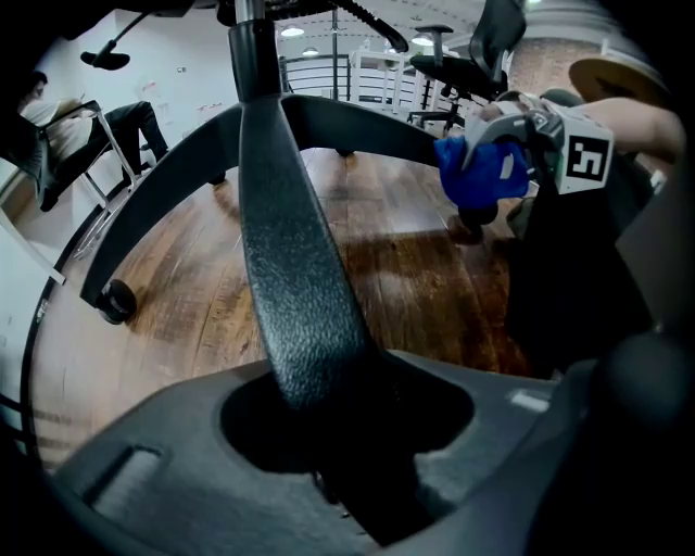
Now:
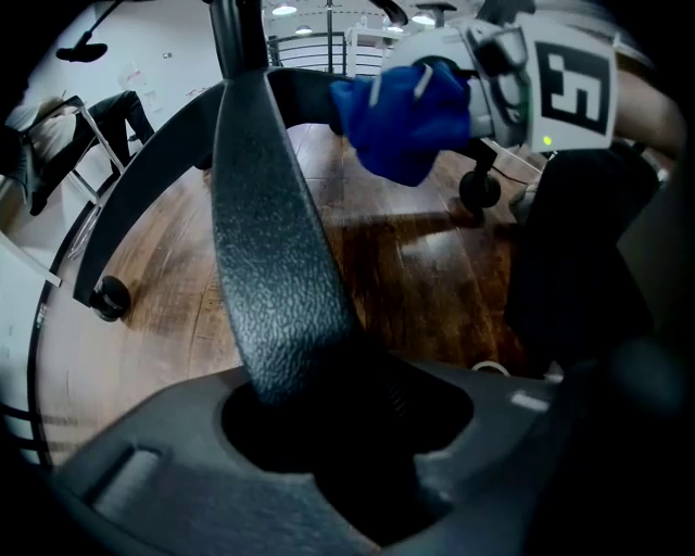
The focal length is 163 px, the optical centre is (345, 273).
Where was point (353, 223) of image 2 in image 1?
[357, 240]
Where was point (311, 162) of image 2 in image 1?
[317, 182]
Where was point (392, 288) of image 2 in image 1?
[393, 302]
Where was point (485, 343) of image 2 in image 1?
[486, 355]
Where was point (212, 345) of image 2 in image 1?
[217, 353]
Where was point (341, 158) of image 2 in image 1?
[345, 178]
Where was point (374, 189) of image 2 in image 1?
[376, 209]
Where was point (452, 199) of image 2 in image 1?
[451, 217]
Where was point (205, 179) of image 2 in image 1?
[216, 194]
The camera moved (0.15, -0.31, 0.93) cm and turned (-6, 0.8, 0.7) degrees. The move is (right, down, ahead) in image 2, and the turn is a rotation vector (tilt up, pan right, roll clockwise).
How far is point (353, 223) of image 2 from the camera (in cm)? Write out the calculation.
Same point in image 1: (357, 240)
Lens distortion: small
Corrected for the turn = (357, 240) rotated by (6, -0.8, -0.7) degrees = (354, 222)
Disparity in x = 354 - 353 = 1 px, too small to triangulate
Depth ~ 20.4 cm
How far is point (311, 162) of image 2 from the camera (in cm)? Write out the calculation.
Same point in image 1: (317, 182)
Lens distortion: too large to triangulate
Depth ~ 28.0 cm
